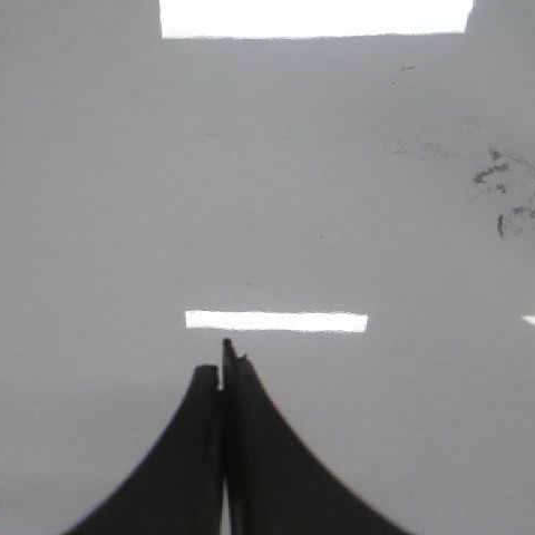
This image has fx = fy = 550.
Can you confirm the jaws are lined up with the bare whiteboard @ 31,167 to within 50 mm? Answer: no
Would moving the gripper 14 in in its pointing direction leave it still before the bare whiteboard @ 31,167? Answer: no
